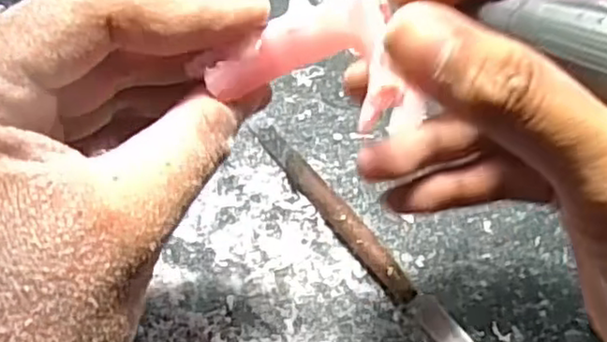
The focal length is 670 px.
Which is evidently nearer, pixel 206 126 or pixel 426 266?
pixel 206 126

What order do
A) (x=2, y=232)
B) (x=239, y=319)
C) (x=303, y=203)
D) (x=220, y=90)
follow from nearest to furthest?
(x=2, y=232), (x=220, y=90), (x=239, y=319), (x=303, y=203)

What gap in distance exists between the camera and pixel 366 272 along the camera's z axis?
0.275 meters

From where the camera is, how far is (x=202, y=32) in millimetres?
173

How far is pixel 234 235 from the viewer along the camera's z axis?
0.288 m

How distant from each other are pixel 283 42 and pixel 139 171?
5.7cm

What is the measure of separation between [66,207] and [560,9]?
0.130 metres

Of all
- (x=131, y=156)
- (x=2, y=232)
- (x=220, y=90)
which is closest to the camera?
(x=2, y=232)

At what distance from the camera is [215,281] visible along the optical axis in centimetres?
27.0

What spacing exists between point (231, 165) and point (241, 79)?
5.28 inches

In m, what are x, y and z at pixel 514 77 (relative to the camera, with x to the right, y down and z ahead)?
(0.048, -0.021, 0.156)

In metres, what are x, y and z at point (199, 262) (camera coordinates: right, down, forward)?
(-0.043, 0.038, 0.276)

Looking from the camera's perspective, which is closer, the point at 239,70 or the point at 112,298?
the point at 112,298

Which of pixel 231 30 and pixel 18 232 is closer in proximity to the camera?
pixel 18 232

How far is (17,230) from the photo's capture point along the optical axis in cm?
14.3

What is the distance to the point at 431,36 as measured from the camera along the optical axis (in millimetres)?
161

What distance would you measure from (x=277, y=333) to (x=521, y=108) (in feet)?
0.451

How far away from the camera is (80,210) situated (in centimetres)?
14.8

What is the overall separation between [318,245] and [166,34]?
0.467ft

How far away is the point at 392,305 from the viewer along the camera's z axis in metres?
0.263

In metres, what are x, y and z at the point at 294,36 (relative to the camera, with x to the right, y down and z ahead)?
(-0.003, -0.038, 0.189)

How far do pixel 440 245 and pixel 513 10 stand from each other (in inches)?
5.03

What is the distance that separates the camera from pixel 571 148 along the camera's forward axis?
15.6 cm
